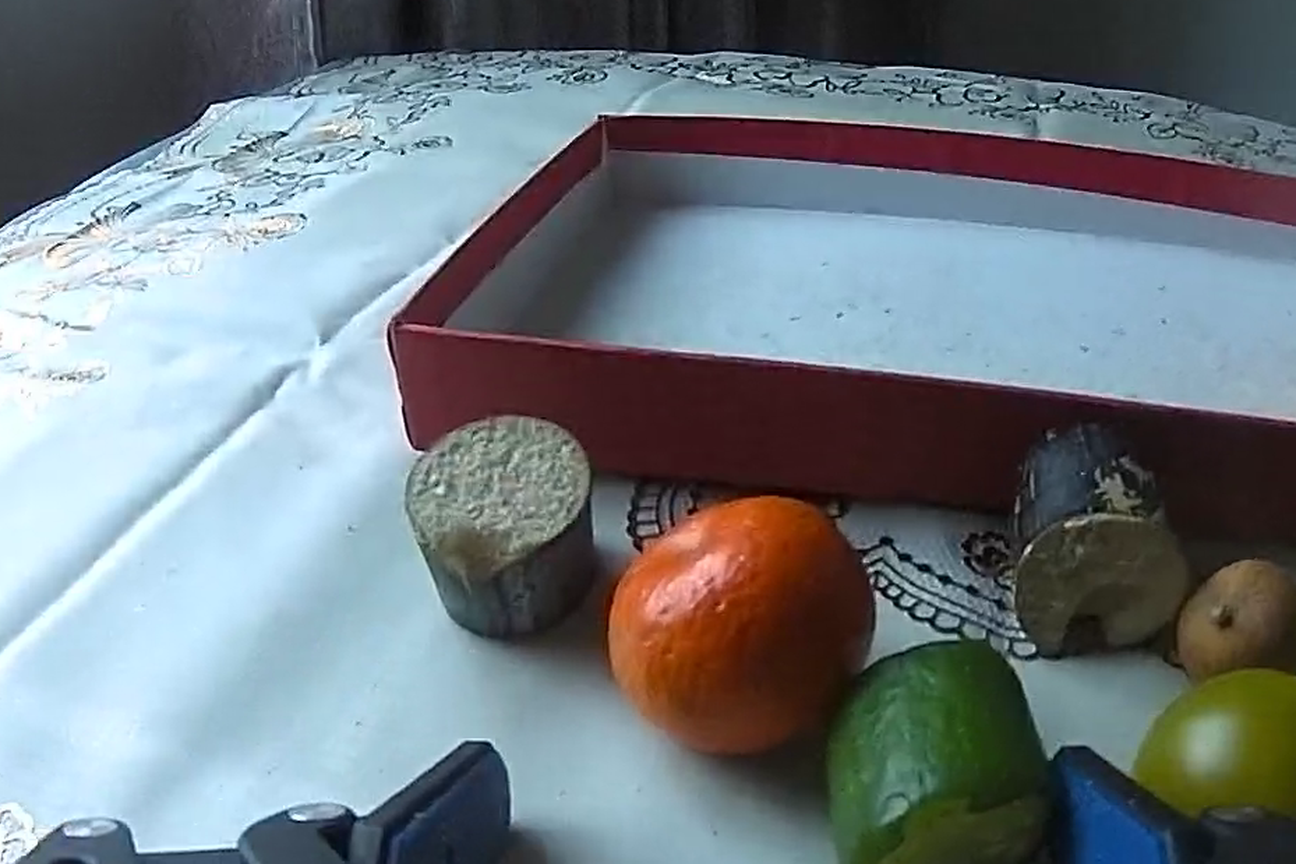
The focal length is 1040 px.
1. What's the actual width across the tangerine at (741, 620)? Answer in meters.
0.043 m
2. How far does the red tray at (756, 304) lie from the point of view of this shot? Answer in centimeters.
30.6 cm
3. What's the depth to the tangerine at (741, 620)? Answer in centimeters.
15.5 cm
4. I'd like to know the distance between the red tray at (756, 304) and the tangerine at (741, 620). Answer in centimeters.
16.9 cm
